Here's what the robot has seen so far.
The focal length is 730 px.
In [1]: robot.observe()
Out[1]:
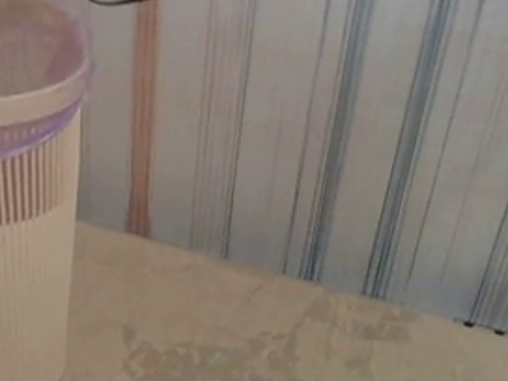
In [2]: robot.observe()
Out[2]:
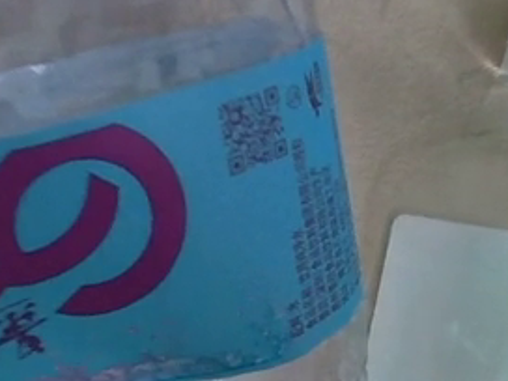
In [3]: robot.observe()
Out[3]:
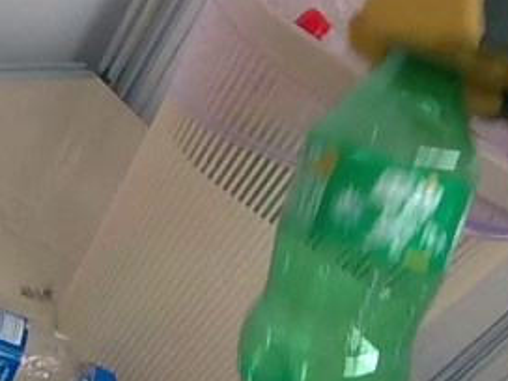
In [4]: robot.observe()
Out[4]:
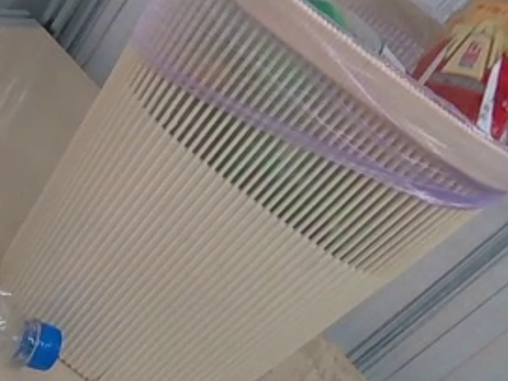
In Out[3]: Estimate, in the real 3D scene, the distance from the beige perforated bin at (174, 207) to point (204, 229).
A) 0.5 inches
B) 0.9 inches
B
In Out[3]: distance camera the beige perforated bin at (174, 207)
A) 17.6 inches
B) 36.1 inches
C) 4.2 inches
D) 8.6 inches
A
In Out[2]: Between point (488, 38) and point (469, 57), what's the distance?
0.2 inches.
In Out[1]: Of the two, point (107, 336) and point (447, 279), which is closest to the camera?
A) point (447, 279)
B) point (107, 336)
B
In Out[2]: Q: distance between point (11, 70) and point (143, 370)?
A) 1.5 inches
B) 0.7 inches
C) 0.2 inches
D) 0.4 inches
A
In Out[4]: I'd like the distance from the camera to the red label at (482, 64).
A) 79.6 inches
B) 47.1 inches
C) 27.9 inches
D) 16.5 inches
D
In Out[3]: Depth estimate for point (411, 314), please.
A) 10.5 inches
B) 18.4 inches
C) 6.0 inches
A
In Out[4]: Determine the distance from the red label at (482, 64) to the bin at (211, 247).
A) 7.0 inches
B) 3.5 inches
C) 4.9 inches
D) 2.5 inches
A
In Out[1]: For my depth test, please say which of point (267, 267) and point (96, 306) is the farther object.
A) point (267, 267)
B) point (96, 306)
A
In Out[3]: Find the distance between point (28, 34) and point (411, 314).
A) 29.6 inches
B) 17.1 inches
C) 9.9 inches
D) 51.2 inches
A
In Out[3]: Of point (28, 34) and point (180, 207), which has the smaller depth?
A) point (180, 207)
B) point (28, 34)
A
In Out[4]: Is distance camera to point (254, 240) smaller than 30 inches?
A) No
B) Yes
B
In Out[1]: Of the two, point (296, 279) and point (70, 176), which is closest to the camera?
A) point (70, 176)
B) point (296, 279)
A
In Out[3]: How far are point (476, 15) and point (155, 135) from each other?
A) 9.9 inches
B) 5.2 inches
A
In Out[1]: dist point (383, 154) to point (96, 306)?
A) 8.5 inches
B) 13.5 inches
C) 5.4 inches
B
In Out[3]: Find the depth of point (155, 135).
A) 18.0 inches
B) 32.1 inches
A
